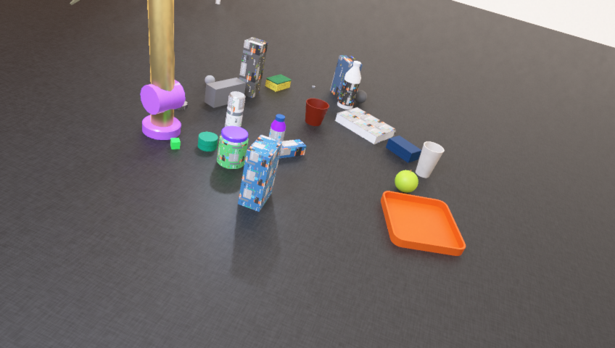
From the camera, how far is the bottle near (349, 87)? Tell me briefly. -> About 1.83 metres from the camera.
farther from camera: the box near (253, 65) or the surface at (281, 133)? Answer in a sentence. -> The box near (253, 65) is farther.
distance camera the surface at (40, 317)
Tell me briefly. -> Estimated at 0.80 metres.
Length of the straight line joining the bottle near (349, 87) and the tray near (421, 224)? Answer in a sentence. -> I get 0.75 metres.
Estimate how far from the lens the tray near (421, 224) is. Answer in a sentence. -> The depth is 1.30 metres.
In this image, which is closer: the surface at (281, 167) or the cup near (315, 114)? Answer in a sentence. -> I'd say the surface at (281, 167).
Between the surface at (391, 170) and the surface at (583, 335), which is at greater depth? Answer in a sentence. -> The surface at (391, 170) sits farther back.
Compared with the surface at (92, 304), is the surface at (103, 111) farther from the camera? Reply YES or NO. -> YES
